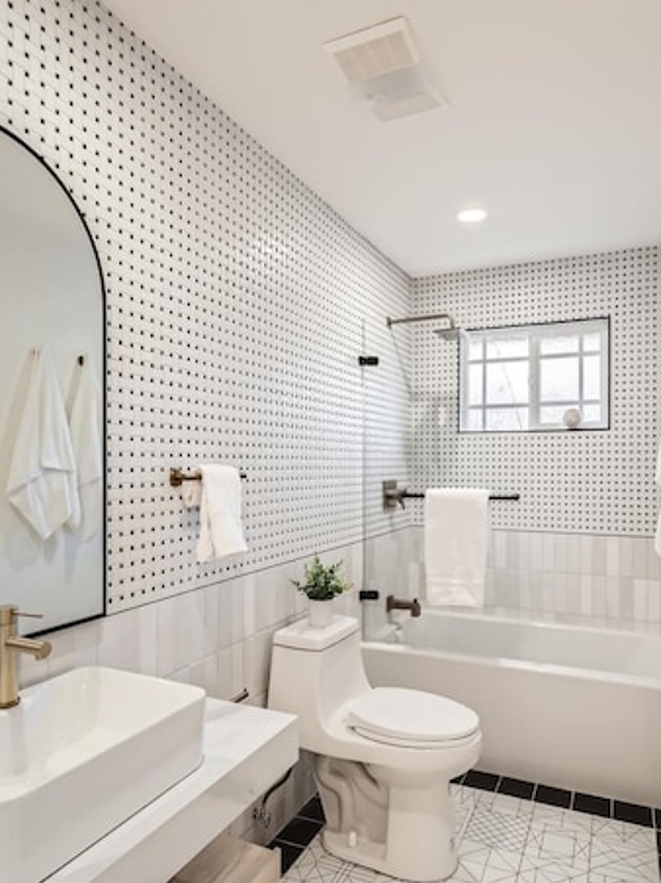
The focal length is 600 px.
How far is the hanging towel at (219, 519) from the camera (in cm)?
185.5
